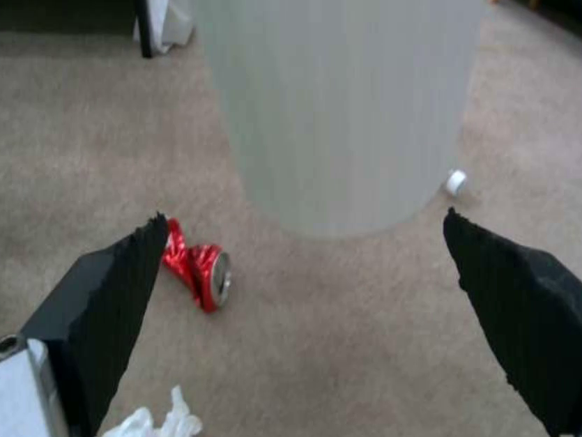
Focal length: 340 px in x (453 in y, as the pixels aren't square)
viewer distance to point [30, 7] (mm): 960
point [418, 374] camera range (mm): 409
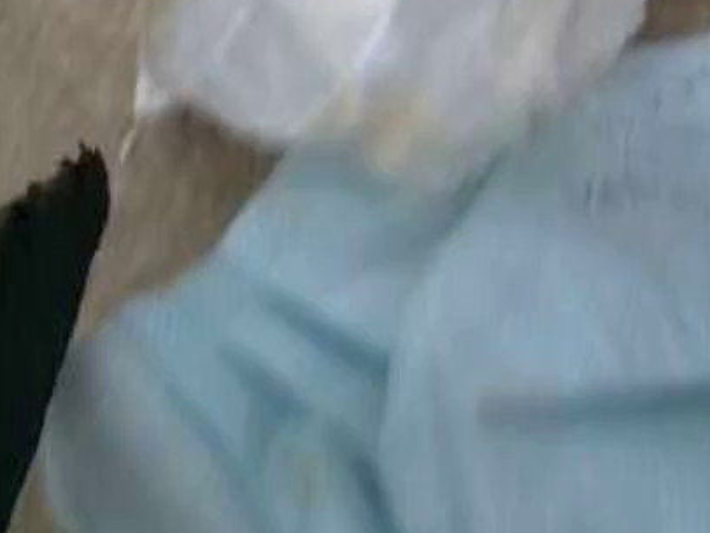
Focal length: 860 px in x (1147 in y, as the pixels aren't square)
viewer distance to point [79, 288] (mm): 118
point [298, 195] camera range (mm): 128
